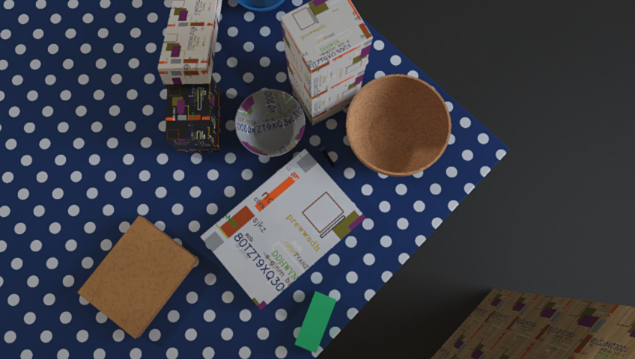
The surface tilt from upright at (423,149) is 49°.
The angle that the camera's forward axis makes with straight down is 10°.
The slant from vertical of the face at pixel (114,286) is 90°.
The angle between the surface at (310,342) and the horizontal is 0°.
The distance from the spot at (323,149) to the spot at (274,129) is 0.081 m.
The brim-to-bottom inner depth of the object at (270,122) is 0.042 m.
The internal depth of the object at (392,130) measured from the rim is 0.057 m.
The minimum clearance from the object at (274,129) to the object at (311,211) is 0.015 m.
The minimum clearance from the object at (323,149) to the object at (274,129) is 0.036 m.
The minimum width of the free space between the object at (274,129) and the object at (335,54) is 0.006 m.
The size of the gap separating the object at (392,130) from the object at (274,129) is 0.057 m.
